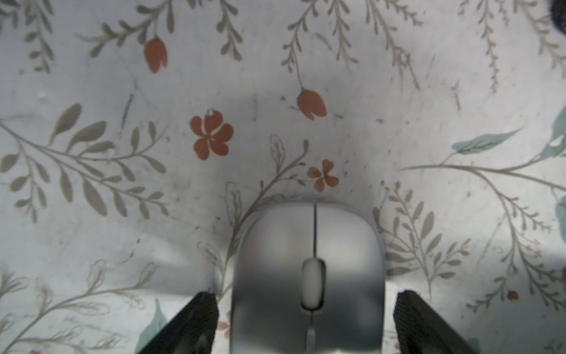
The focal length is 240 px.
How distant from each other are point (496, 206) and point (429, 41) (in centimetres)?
7.2

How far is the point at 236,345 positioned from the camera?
0.082 metres

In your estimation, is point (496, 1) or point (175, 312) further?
point (175, 312)

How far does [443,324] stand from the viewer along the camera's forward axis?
71 millimetres

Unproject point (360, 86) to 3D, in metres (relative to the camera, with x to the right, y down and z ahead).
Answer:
(0.030, -0.032, 0.086)

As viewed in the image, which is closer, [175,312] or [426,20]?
[426,20]

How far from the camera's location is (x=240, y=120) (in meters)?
0.089

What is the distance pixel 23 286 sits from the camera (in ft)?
0.351

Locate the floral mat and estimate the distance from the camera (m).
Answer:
[76, 214], 0.099 m

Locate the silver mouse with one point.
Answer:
[308,287]

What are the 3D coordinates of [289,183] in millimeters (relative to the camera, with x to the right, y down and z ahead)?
(3, 2, 94)

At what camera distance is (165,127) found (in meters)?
0.091

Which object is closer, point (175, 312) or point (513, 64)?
point (513, 64)

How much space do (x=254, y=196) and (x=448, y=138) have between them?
81 millimetres

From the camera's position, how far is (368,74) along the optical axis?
85 mm

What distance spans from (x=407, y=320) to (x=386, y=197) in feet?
0.140

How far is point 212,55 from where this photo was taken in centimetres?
8.5

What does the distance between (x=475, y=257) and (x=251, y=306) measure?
0.326ft

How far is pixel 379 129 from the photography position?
0.292 feet
